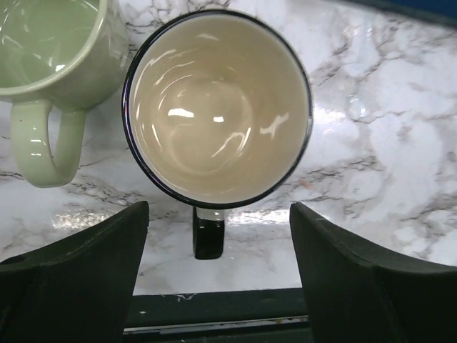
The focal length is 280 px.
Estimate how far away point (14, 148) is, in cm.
11.8
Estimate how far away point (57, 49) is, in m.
0.184
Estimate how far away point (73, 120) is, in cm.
16.9
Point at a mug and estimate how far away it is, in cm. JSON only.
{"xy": [218, 103], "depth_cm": 19.5}
